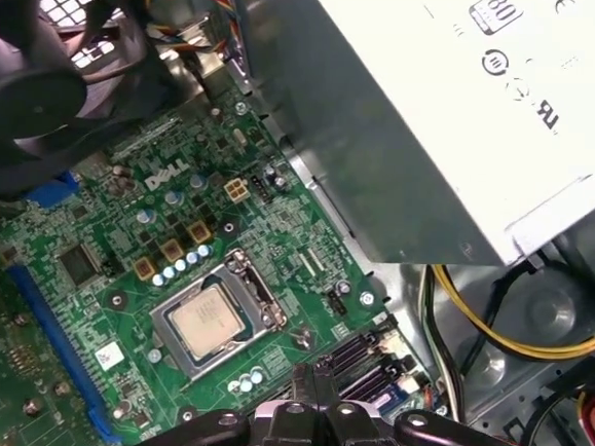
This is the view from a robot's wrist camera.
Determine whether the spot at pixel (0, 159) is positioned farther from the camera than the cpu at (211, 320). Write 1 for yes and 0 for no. 0
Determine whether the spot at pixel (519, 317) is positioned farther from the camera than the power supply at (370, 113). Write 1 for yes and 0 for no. 1
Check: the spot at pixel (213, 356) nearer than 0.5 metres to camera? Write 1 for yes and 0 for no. 1
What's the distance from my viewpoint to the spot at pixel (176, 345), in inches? 8.8 inches
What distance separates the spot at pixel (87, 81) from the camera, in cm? 15.5 centimetres
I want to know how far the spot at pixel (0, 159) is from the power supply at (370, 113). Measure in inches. 5.9 inches
